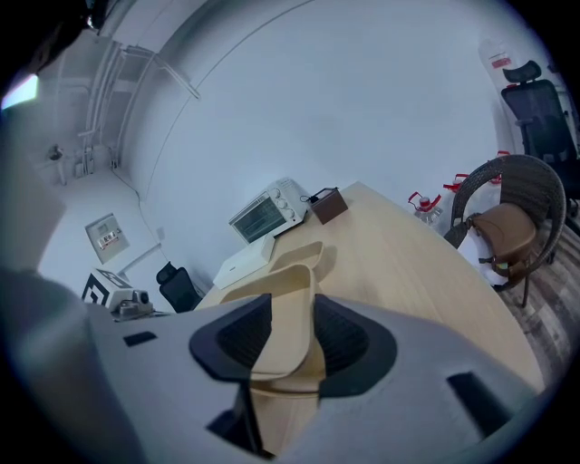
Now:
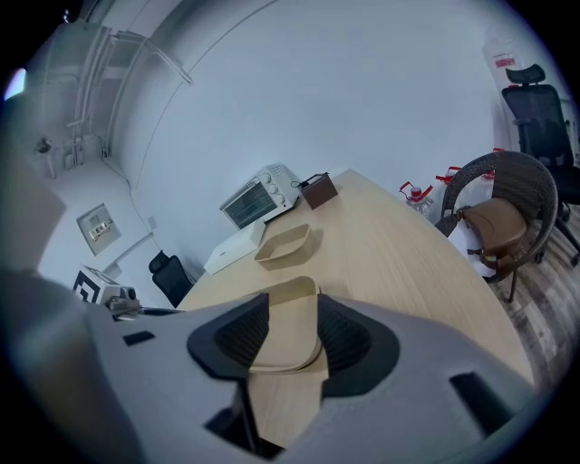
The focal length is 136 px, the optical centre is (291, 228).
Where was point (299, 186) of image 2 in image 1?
[308, 200]
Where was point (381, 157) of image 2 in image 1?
[388, 168]
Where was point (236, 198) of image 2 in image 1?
[246, 212]
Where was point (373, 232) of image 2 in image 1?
[388, 248]
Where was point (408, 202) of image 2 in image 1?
[417, 213]
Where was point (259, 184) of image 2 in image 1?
[268, 199]
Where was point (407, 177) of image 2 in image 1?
[414, 187]
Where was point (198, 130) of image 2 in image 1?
[207, 145]
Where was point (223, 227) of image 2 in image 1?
[232, 240]
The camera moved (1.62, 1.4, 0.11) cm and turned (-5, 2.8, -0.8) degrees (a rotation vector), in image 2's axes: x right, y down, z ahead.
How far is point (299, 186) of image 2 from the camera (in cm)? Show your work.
Same point in image 1: (308, 200)
Lens distortion: small
Without the rotation = (308, 200) rotated by (5, -2.8, 0.8) degrees = (302, 188)
Parallax in x = 302 - 299 = 3 px, too small to triangulate
Depth by eye ≈ 67.1 cm
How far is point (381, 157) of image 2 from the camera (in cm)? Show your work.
Same point in image 1: (388, 168)
Lens distortion: too large to triangulate
Depth by eye ≈ 69.9 cm
